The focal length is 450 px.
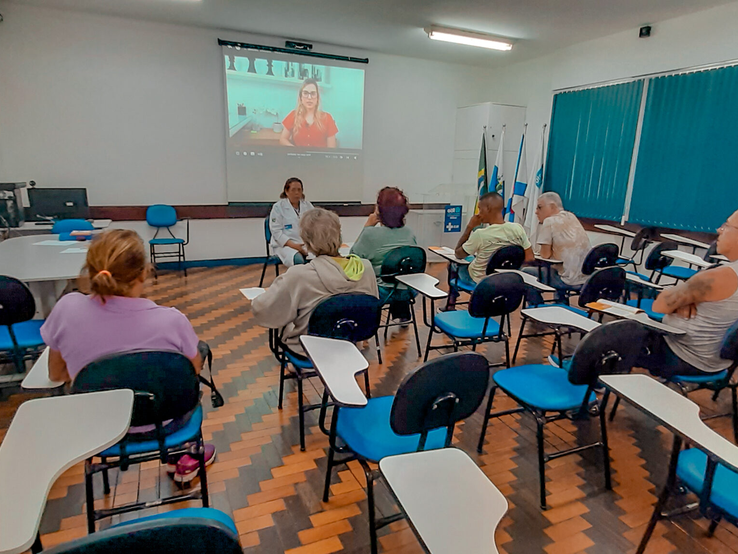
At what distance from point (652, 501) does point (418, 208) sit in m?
5.82

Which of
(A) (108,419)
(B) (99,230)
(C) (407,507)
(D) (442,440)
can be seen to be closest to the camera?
(C) (407,507)

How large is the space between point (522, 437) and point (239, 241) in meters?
5.05

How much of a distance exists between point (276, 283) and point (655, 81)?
505 cm

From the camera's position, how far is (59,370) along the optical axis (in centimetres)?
171

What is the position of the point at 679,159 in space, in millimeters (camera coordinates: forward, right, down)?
(4698, 3408, -1281)

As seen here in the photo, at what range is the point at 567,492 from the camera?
7.06 ft

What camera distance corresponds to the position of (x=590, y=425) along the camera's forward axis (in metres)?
2.71

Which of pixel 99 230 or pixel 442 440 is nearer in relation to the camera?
pixel 442 440

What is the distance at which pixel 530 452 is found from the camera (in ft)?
8.04

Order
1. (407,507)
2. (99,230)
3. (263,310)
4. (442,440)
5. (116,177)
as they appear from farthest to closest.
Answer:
(116,177) → (99,230) → (263,310) → (442,440) → (407,507)

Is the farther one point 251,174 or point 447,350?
point 251,174

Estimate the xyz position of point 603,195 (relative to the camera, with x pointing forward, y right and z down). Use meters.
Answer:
(5.64, 3.05, -1.06)

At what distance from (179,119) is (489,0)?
402 cm

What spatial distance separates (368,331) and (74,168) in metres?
5.08

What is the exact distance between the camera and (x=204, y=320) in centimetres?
437

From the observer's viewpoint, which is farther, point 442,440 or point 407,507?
point 442,440

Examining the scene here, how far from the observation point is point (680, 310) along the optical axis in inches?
92.2

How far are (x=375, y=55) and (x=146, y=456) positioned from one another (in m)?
6.29

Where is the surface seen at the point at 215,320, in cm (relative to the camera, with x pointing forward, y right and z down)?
(439, -144, 41)

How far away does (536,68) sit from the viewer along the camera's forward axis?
21.4 feet

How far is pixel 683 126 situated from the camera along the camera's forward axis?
4643mm

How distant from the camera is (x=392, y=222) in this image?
3.40 meters
